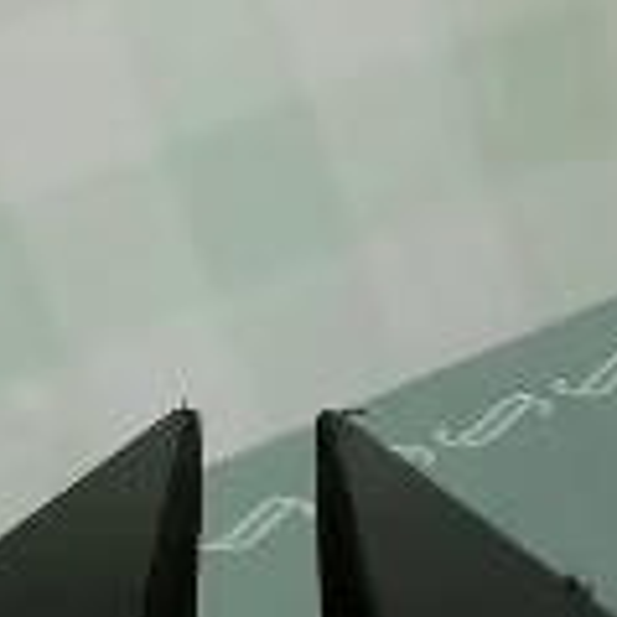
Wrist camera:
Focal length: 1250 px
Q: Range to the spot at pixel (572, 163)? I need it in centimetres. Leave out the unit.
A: 33.1
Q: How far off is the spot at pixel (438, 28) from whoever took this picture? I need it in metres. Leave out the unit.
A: 0.317
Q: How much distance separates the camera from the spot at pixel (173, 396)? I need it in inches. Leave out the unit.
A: 12.5
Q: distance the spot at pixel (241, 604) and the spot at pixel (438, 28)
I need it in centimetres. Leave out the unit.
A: 15.9
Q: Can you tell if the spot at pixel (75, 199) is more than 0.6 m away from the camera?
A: No.
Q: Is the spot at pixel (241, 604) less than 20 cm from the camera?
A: No.
